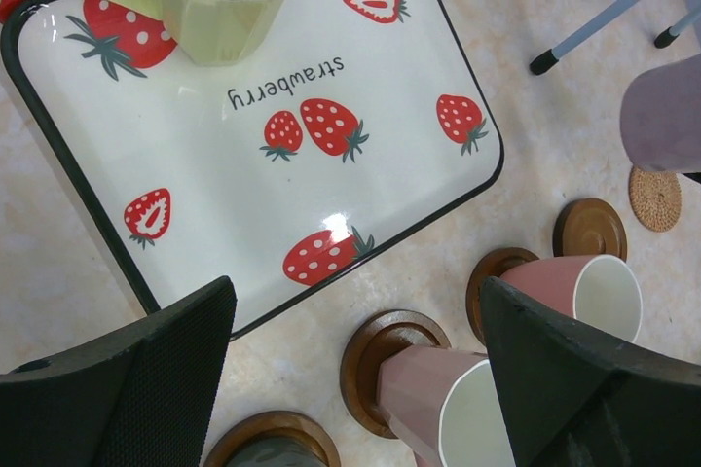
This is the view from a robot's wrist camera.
Which way must you shift to be aligned with the pink cup at (560, 287): left or right?
Answer:
Right
how far r the fingers from the bare ringed brown coaster at (502, 258)
Answer:
Around 30.9 cm
What depth would a depth sensor at the camera report for the pink cup at (560, 287)?
Answer:
Around 33.1 cm
